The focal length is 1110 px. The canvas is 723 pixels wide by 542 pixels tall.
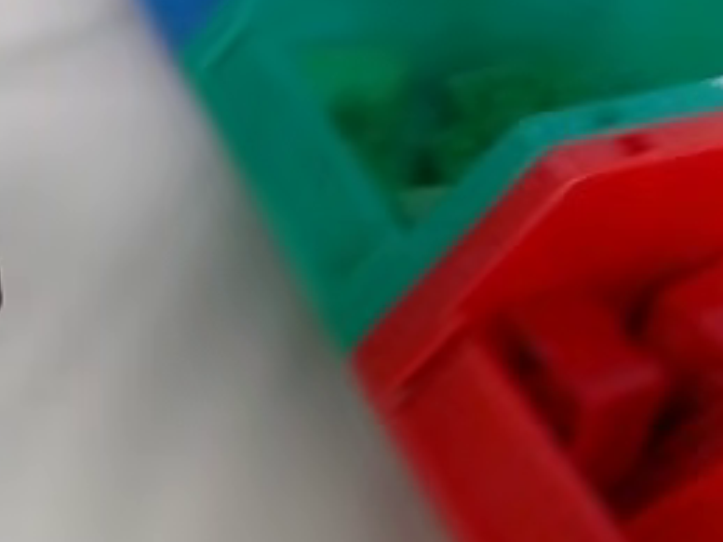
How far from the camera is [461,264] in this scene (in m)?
0.234

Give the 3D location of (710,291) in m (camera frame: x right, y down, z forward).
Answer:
(0.077, 0.004, 0.248)

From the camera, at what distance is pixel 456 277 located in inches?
9.20

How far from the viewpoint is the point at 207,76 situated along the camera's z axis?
0.308 meters

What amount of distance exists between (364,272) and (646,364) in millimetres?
64

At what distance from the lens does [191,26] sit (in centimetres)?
31.8

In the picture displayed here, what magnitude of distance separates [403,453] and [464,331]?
0.095ft

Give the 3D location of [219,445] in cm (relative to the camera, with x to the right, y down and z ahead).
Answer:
(-3.3, 4.0, 25.6)

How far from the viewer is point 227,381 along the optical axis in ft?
0.886

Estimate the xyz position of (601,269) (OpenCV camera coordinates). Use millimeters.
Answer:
(52, -1, 245)

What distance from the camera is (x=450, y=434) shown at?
22.9cm

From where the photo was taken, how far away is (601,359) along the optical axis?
230 millimetres

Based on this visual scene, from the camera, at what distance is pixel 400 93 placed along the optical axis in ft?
1.089

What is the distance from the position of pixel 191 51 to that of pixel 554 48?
126 millimetres

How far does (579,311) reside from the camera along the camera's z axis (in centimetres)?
23.8

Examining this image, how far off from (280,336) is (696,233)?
0.104m
